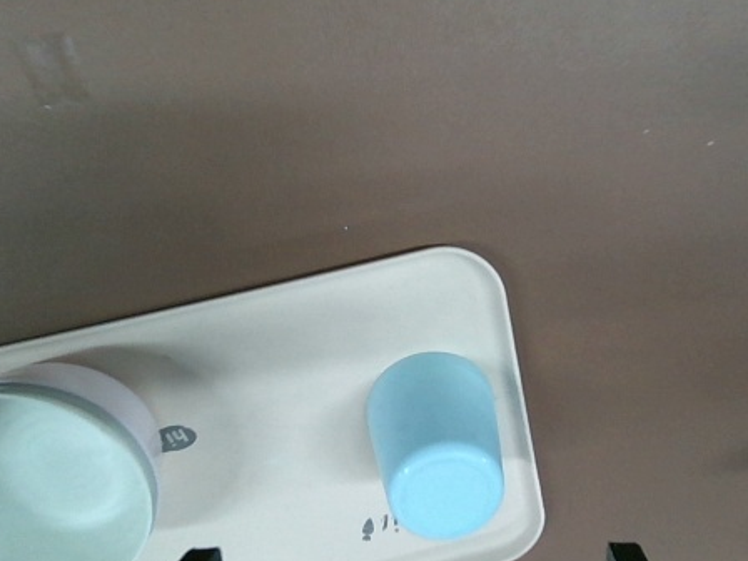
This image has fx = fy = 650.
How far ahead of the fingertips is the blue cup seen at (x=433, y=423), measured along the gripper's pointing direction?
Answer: Approximately 0.152 m.
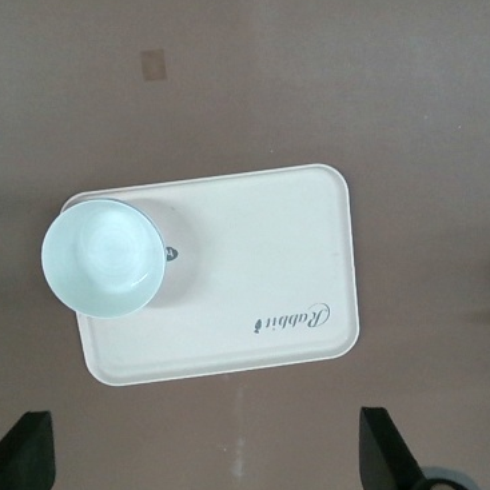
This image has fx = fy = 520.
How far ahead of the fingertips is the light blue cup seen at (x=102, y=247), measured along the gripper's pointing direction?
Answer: Approximately 0.380 m.
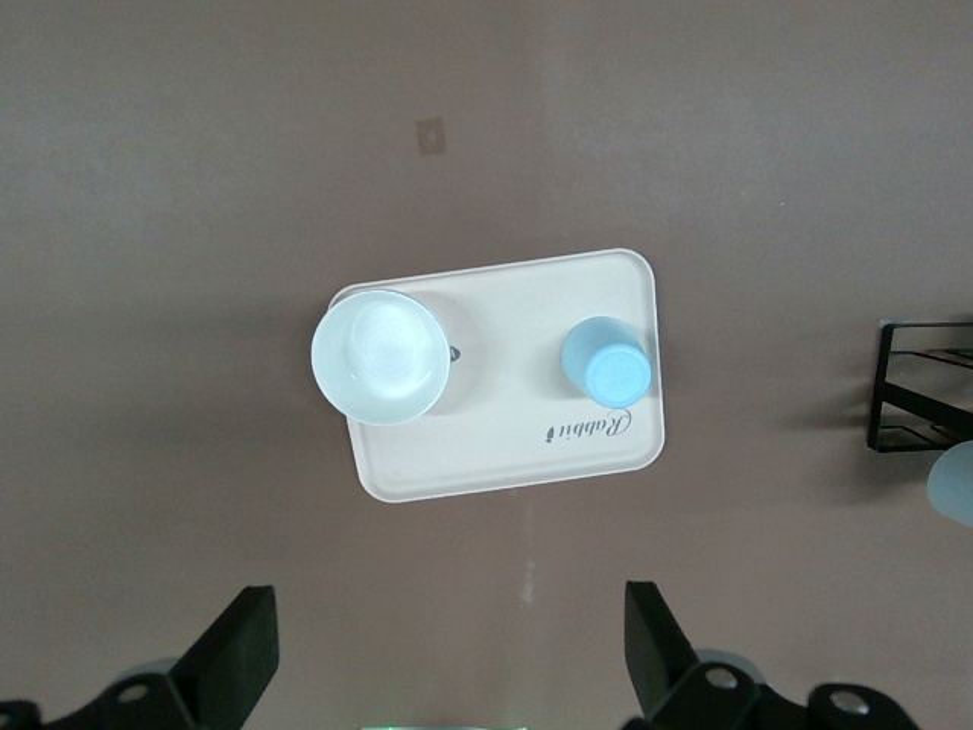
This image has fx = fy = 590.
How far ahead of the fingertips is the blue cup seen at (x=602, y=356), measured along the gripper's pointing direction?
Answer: Approximately 0.326 m.
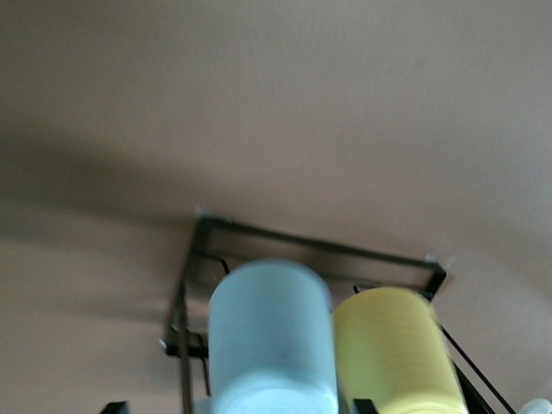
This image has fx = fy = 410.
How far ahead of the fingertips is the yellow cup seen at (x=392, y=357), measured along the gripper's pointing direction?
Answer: Approximately 0.048 m.
